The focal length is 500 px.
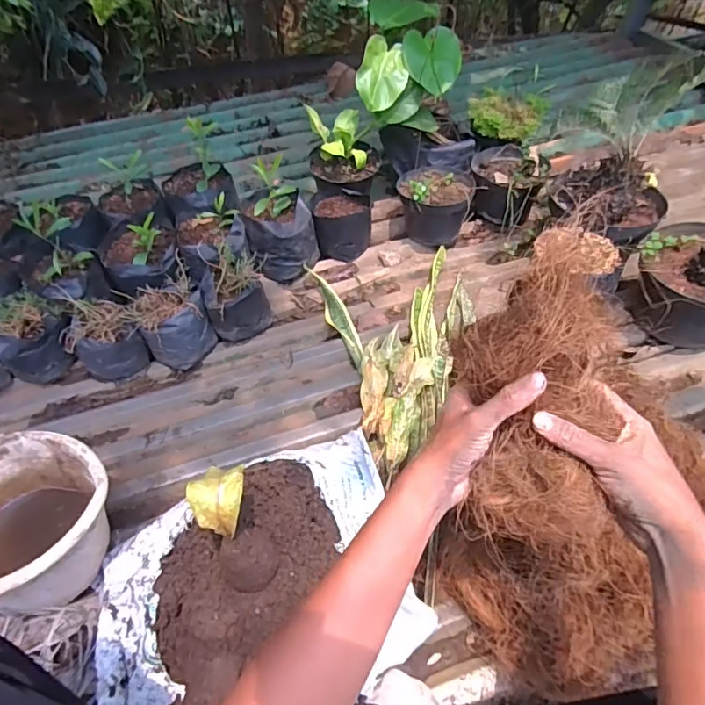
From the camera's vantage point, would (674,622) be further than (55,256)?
No

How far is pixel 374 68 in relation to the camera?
40.54 inches

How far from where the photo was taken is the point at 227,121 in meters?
1.53

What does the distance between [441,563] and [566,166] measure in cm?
110.1

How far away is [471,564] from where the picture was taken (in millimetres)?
661

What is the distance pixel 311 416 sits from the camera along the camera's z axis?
90.4cm

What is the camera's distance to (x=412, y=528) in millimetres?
389

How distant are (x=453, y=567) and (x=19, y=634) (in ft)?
1.94

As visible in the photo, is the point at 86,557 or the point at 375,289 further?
the point at 375,289

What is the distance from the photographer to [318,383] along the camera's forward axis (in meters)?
0.95

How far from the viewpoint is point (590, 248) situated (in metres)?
0.91

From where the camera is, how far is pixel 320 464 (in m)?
0.75

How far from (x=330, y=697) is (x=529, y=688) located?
0.38 meters

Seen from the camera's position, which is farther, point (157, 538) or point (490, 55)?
point (490, 55)

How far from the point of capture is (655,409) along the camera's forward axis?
2.450 feet

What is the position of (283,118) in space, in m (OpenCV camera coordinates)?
(-0.219, -0.736, 1.533)

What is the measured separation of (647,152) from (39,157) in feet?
5.73

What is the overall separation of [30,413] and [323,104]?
1.26 m

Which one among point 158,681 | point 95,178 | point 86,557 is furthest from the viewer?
point 95,178

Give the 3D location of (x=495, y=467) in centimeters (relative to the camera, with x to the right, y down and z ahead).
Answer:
(11.8, 9.5, 42.6)

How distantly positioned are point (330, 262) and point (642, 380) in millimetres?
643

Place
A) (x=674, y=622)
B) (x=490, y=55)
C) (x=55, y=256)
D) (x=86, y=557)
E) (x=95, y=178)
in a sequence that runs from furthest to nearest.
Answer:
(x=490, y=55) > (x=95, y=178) > (x=55, y=256) > (x=86, y=557) > (x=674, y=622)

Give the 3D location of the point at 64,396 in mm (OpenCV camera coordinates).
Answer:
(-543, 82, 921)
